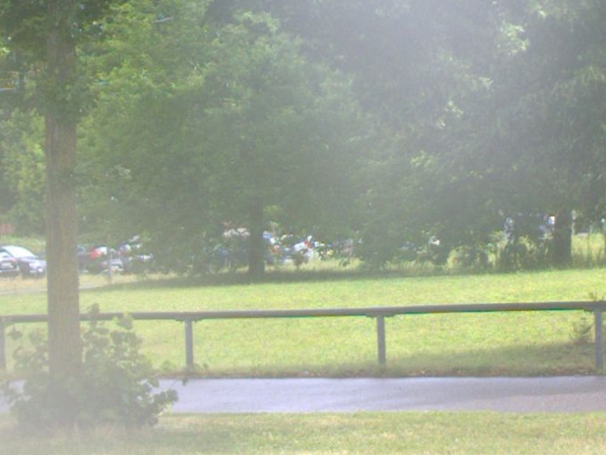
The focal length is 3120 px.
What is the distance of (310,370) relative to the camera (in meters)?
31.0

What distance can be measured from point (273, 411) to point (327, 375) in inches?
187

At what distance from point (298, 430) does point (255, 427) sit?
2.21 feet

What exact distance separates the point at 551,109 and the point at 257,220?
4057cm

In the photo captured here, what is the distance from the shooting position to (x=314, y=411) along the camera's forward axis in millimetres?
25977

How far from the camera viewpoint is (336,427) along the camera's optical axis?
2440 cm

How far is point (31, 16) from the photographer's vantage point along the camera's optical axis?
2598 centimetres

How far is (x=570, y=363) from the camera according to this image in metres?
30.3

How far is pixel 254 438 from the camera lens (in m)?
23.8

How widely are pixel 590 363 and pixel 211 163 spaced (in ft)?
131

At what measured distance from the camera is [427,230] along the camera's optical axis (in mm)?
64413

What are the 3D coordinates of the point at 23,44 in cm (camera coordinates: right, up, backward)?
(-240, 157, -2685)

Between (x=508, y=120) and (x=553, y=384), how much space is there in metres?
3.27

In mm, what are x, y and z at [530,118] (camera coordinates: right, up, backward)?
(2163, 1024, -29943)

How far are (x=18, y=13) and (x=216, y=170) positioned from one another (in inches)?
1667

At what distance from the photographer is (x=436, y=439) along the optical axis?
76.1ft

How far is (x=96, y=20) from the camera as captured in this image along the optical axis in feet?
80.7

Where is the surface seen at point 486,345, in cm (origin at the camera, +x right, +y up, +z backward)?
(192, -123, -3304)
